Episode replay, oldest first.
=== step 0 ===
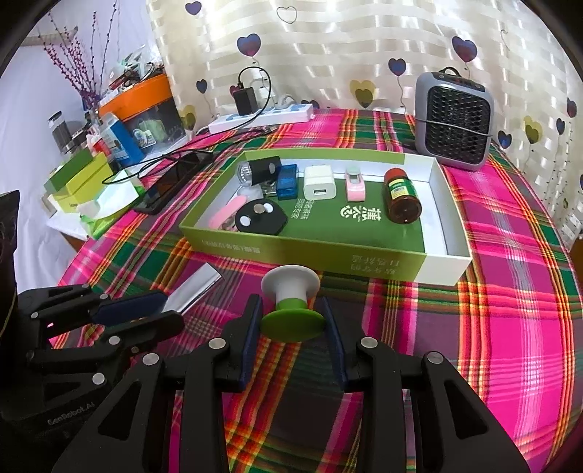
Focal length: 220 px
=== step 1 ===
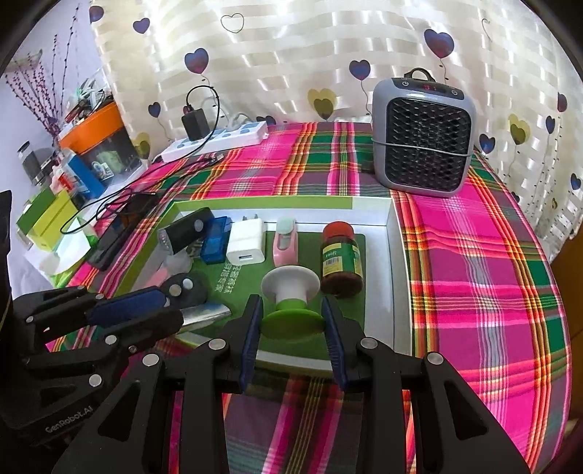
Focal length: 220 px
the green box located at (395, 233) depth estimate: 6.6 in.
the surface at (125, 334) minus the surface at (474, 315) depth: -1.6 in.
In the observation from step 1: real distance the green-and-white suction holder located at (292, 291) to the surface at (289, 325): 0.7 in.
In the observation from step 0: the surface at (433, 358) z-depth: 2.4 in.
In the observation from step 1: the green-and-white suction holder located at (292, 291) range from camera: 4.5 in.
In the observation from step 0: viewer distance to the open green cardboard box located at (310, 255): 6.3 in.
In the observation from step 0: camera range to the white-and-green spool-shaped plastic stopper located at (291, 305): 4.2 in.
